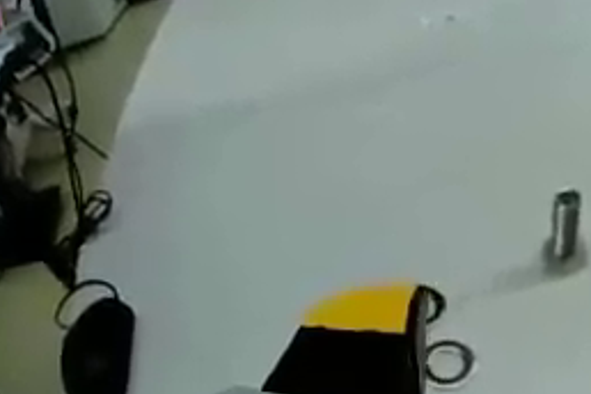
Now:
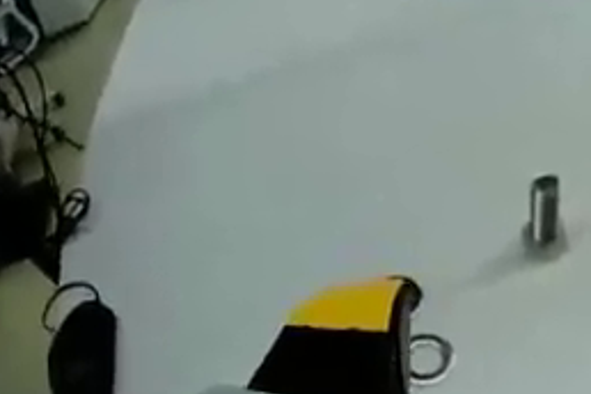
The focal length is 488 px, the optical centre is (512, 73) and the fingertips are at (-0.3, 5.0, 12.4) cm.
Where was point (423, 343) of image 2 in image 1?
[445, 349]
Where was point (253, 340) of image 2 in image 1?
[269, 341]
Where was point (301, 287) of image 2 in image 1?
[318, 289]
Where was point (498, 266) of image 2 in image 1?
[519, 278]
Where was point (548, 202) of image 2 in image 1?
[571, 217]
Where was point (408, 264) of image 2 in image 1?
[430, 278]
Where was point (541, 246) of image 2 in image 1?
[561, 260]
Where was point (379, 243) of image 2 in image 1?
[400, 254]
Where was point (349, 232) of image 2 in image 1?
[370, 242]
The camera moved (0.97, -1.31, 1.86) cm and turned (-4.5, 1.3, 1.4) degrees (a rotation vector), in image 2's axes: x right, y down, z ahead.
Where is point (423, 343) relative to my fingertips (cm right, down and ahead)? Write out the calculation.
Same point in image 1: (445, 349)
Lens distortion: noticeable, but triangulation still works here
Corrected for the turn = (445, 349) rotated by (4.5, -1.3, -1.4) degrees = (443, 303)
Shift in y = 303 - 343 = -40 px
Pixels from centre = 303 - 73 = 230 px
Depth = (focal length * move down - pixels from centre * move ahead) / shift = (488 * (-1.31) - 230 * 1.86) / (-40) = (-639.28 - 427.8) / (-40) = -1067.08 / (-40) = 26.7 cm
Right of the camera: about -5.5 cm
Down from the camera: about 16.8 cm
Offset = (right, down, depth) - fingertips = (-5.5, 16.8, 26.7) - (-0.3, 5.0, 12.4) = (-5.2, 11.8, 14.3) cm
Between the fingers? no
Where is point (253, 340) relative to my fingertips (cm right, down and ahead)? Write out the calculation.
Same point in image 1: (269, 341)
Lens distortion: too large to triangulate
Depth by eye: about 26.5 cm
Right of the camera: about -18.0 cm
Down from the camera: about 18.5 cm
Offset = (right, down, depth) - fingertips = (-18.0, 18.5, 26.5) - (-0.3, 5.0, 12.4) = (-17.7, 13.5, 14.1) cm
Between the fingers? no
